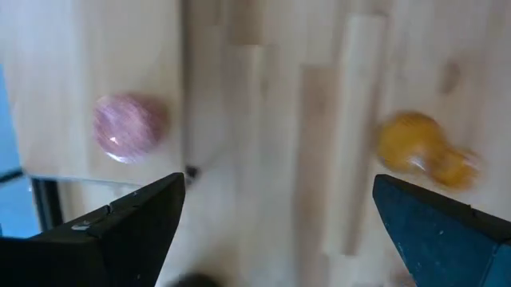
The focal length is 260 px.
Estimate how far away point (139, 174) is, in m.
0.283
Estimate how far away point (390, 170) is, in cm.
28.9
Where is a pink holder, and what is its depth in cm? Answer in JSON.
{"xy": [127, 127], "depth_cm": 22.6}
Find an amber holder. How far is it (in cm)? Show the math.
Position in the image: (419, 150)
Opposite edges: (379, 132), (474, 164)
Apparent size = √((474 - 379)² + (164 - 132)²) = 100 px
Physical size ≈ 9.5 cm
Depth = focal length × physical size / apparent size = 260 × 9.5 / 100 = 24.7 cm
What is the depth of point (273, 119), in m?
0.298
